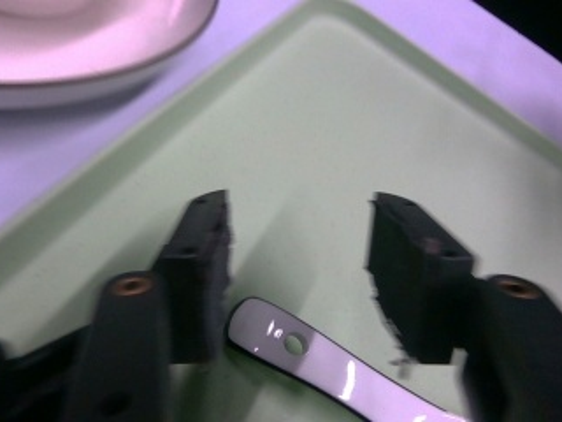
Has pixel x=209, y=78 got more than 300 mm of space between it and the camera?
Answer:
No.
i need the depth for pixel x=536, y=90
(in millimetres) Tell me briefly.
Answer:
That's 327 mm.
does pixel x=343, y=69 exceed 100 mm in distance from the camera
Answer:
Yes.
